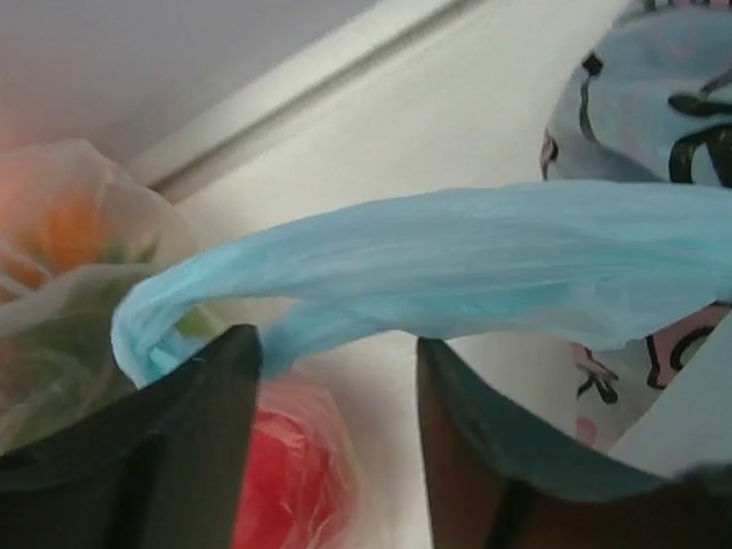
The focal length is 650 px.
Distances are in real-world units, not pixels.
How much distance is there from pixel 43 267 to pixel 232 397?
0.451 ft

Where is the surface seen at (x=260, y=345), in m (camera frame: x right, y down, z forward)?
(-0.024, 0.016, 0.149)

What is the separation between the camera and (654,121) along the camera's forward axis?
19.8cm

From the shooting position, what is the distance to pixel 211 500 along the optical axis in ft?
0.363

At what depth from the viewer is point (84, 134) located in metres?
0.295

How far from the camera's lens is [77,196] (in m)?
0.244

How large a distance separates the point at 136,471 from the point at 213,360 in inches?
1.77

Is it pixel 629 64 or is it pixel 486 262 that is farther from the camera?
pixel 629 64

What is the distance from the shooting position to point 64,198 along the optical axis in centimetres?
24.0

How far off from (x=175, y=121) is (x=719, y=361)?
26.3cm

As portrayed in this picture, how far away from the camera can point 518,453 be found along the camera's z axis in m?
0.079

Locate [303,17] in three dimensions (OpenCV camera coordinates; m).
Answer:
(-0.028, -0.114, 0.284)

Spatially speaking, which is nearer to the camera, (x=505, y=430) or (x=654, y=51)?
(x=505, y=430)

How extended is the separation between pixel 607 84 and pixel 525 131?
5.0 cm

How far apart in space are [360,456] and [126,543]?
0.727 ft

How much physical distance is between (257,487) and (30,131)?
18.0 cm

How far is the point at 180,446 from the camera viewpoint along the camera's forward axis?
0.300 feet

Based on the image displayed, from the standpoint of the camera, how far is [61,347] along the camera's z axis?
220 millimetres

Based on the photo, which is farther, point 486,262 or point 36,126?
point 36,126

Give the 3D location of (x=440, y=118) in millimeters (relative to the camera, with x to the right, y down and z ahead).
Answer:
(33, -69, 285)

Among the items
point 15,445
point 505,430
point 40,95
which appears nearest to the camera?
point 505,430

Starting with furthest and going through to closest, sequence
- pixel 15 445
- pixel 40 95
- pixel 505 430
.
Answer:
pixel 40 95
pixel 15 445
pixel 505 430

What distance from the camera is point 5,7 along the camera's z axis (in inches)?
8.40
